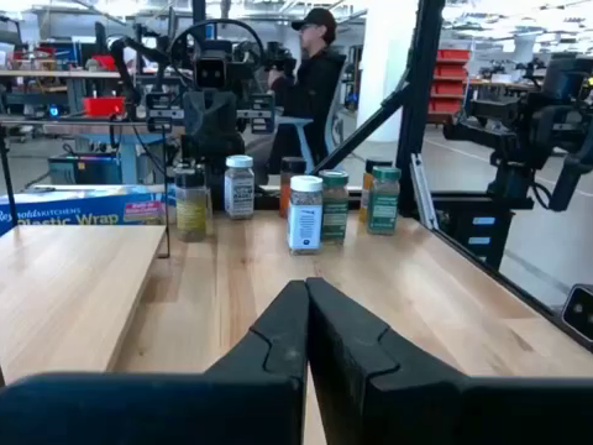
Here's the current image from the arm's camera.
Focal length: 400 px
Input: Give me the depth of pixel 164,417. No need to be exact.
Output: 3 centimeters
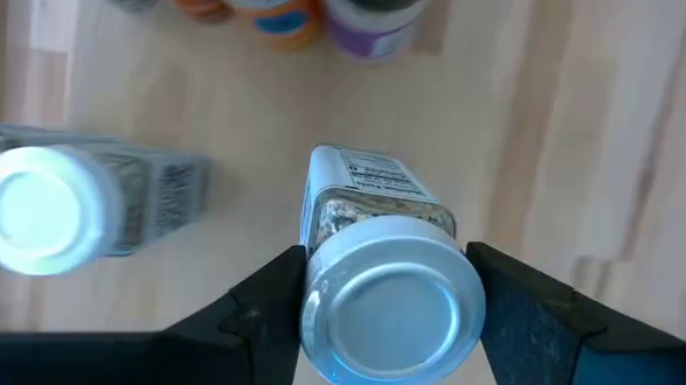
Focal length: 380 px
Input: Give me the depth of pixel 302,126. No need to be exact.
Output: 23 centimeters
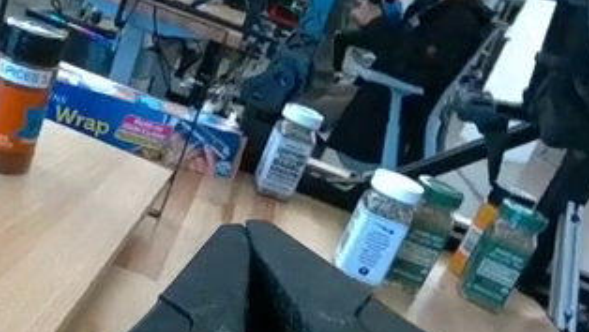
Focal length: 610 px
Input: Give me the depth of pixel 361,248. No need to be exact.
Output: 57 centimeters
